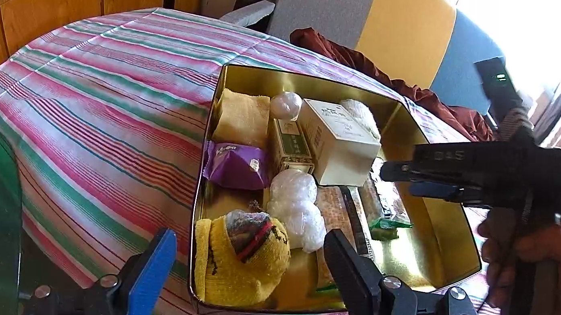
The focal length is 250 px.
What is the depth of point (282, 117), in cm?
27.4
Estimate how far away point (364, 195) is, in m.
0.227
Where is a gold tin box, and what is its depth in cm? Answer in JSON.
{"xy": [435, 254], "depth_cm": 21.2}
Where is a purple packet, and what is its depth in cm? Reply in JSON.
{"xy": [231, 165], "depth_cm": 21.1}
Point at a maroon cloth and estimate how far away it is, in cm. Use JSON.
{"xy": [426, 96], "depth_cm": 47.0}
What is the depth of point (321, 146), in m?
0.221
